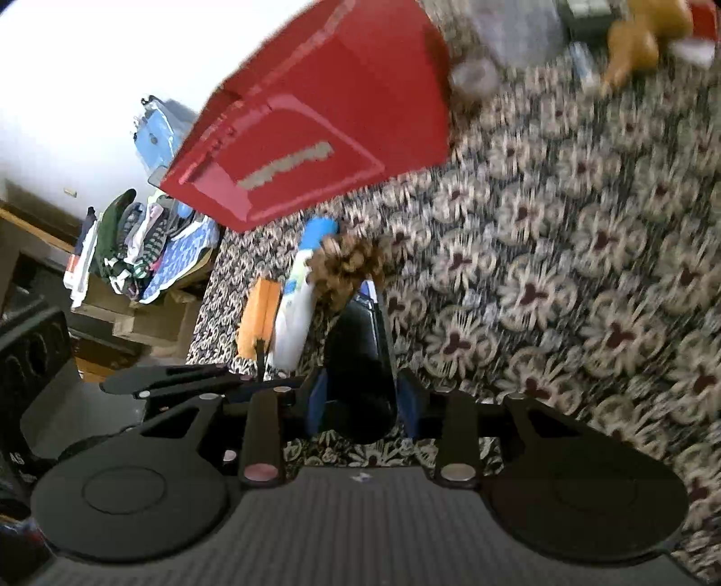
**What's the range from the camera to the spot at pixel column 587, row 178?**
153mm.

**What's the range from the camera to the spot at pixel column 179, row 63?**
604mm.

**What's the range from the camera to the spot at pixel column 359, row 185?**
274mm.

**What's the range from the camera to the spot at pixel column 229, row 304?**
363mm.

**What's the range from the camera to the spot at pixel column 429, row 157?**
226mm.

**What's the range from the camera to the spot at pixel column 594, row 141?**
154mm.

